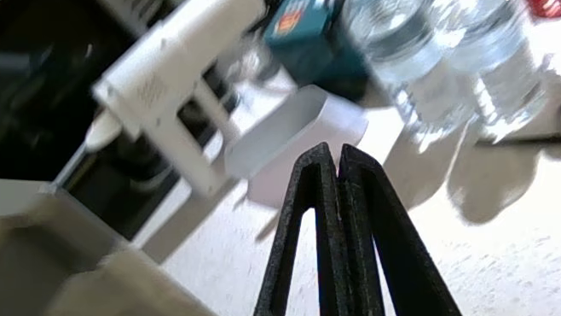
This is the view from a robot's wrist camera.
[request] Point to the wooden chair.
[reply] not in view
